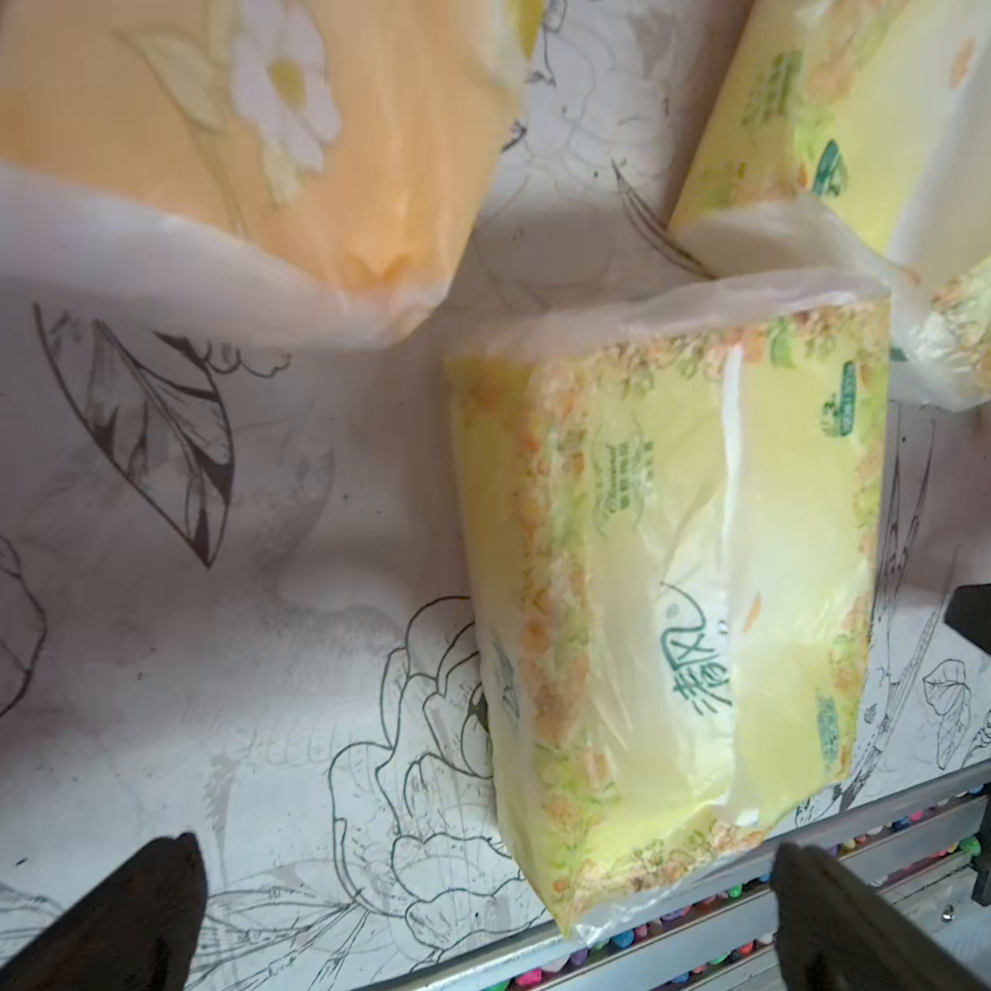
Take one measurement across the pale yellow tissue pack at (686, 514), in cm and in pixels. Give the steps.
Actual size ≈ 12.2 cm
Endpoints: (660, 296), (729, 855)
Apparent size = √((729 - 660)² + (855 - 296)²) = 563 px
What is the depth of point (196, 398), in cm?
11.1
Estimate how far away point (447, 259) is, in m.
0.087
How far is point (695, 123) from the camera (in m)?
0.149
